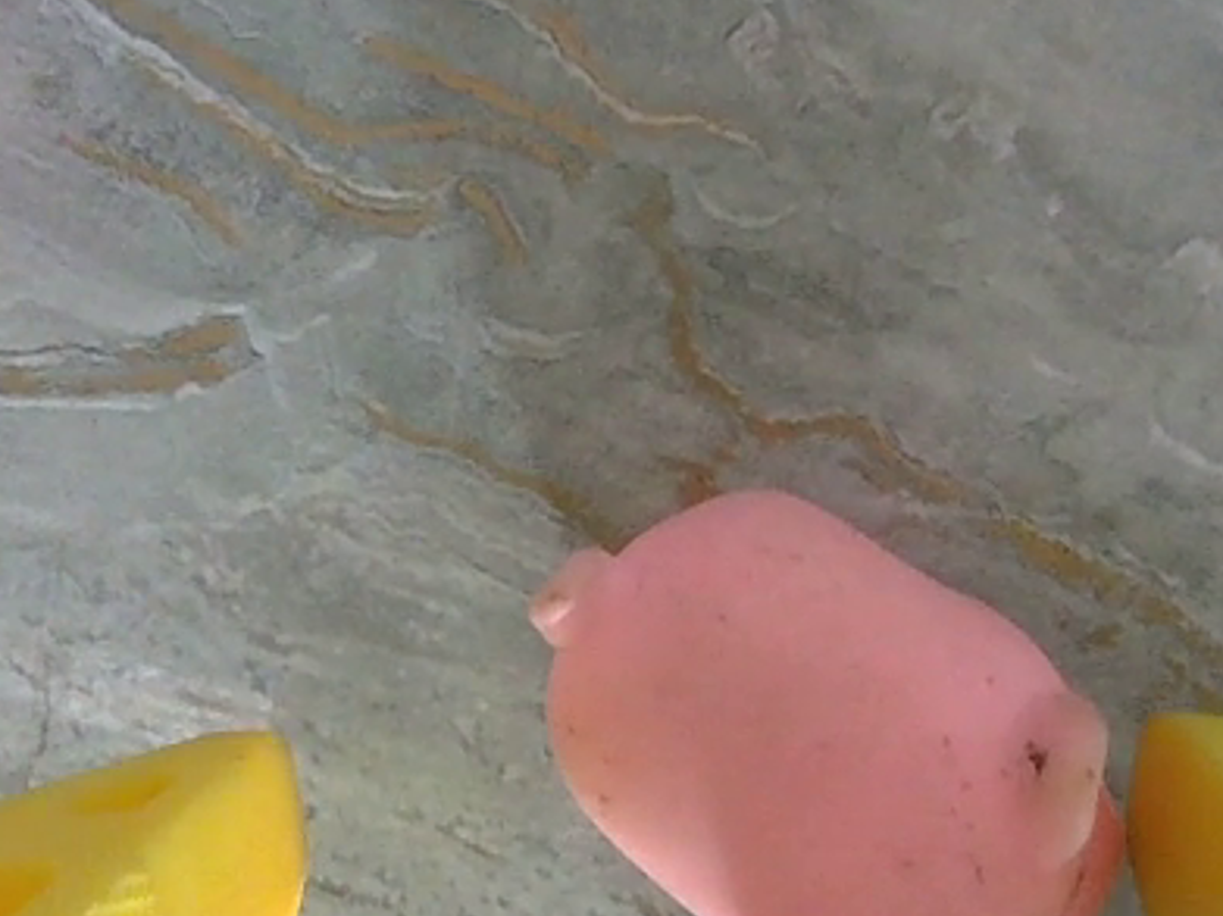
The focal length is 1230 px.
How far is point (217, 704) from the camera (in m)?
0.110
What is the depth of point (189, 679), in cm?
11.0
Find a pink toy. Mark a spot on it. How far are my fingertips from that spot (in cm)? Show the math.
Where the fingertips would meet: at (715, 782), depth ≈ 9.3 cm
Pink toy: at (839, 758), depth ≈ 8.6 cm
Ahead = object depth − fingertip depth = 8.6 − 9.3 = -0.7 cm
Right of the fingertips ≈ 0.9 cm
Down from the fingertips ≈ -0.5 cm
Distance = √(ahead² + right² + down²) = √((-0.7)² + 0.9² + (-0.5)²) = 1.2 cm
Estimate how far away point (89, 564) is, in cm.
11.0
